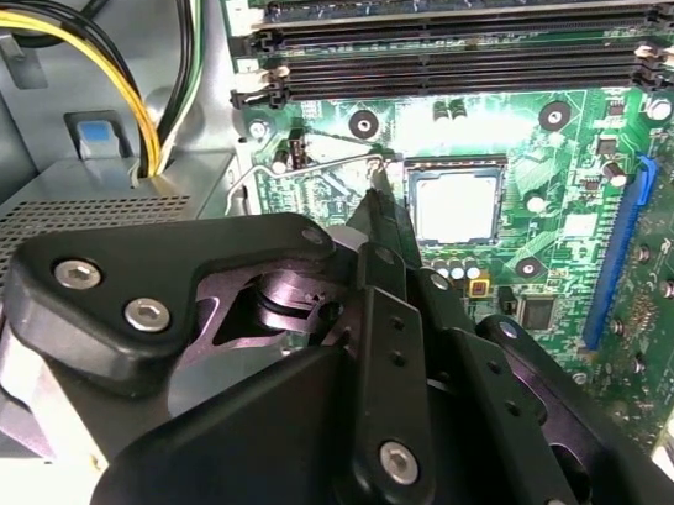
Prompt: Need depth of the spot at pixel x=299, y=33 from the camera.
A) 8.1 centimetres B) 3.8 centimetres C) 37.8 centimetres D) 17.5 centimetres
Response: D

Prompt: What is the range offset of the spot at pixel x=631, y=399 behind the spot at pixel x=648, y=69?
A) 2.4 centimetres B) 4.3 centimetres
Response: B

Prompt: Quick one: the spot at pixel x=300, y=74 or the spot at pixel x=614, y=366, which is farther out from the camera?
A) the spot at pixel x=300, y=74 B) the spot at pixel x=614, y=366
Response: B

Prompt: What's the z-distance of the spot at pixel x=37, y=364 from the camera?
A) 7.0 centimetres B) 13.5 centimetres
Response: A

